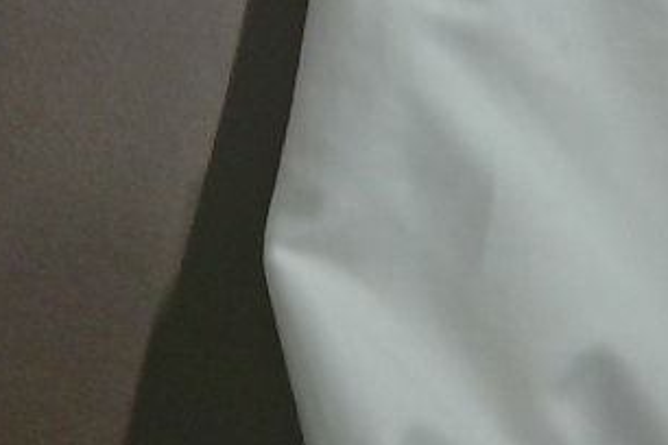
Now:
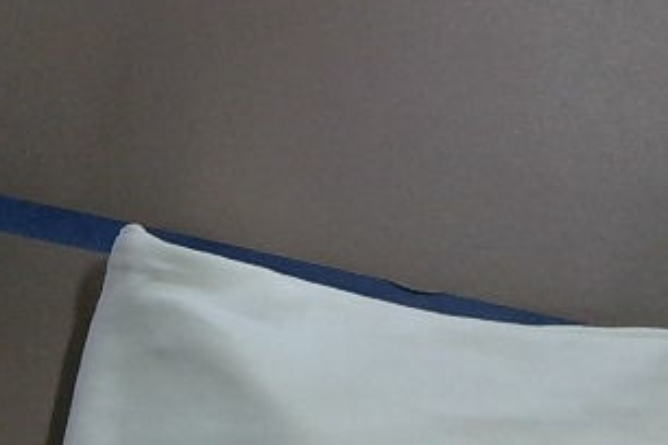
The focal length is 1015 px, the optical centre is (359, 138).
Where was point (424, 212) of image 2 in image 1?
out of view
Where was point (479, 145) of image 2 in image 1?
out of view
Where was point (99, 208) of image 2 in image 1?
out of view
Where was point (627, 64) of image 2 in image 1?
out of view
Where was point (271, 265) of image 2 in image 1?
out of view
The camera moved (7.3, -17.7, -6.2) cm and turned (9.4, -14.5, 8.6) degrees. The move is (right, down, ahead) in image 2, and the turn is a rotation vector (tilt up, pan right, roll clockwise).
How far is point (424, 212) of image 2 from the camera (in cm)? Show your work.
Match in image 1: out of view, so can't triangulate
Depth by eye ≈ 31.3 cm
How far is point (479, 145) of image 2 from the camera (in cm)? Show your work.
Match in image 1: out of view, so can't triangulate
Depth by eye ≈ 32.4 cm
